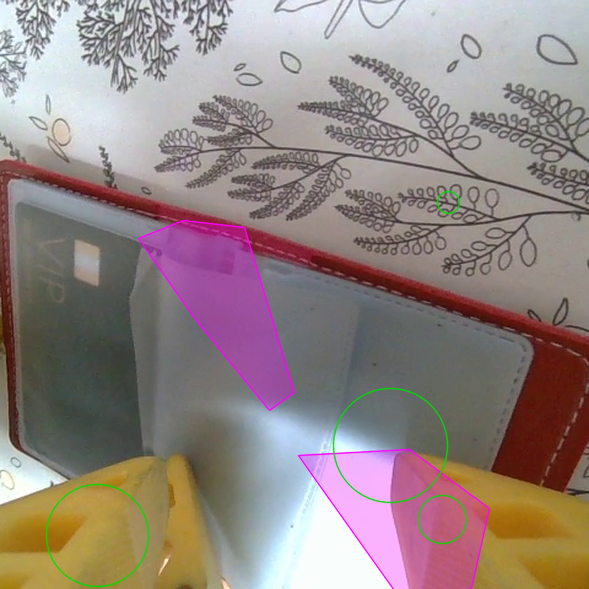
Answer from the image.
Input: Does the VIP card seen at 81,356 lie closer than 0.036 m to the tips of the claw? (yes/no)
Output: no
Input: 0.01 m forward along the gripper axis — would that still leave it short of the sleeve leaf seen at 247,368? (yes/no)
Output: yes
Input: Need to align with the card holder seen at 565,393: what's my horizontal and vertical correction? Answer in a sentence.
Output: The end effector points straight at the card holder seen at 565,393 after shifting 0.050 m to the right and 0.020 m up.
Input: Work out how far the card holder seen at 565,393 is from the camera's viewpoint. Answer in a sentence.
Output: Along the camera's viewing axis, the card holder seen at 565,393 is 0.084 m out.
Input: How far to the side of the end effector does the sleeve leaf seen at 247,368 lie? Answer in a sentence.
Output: The left-right offset of the sleeve leaf seen at 247,368 with respect to the end effector is 0.007 m to the left.
